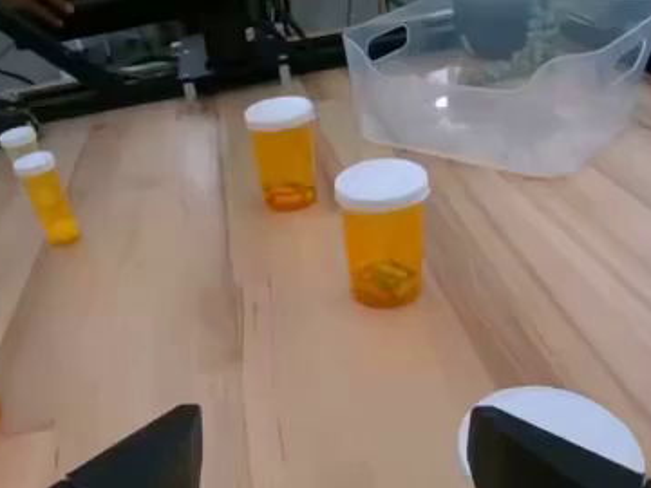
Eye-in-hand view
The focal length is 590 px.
Which direction, right or left as seen in the image, should the white cap located at <382, 185> be nudged to get it farther from the pale amber medicine bottle located at <281, 116>?
Right

Cutting a strip off one side of this photo to lose the white cap located at <382, 185> but keep the pale amber medicine bottle located at <281, 116>, which side should I cut, right or left?
Right

